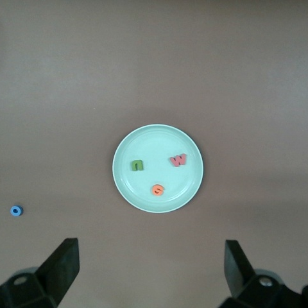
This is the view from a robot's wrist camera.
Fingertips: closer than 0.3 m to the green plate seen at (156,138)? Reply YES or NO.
NO.
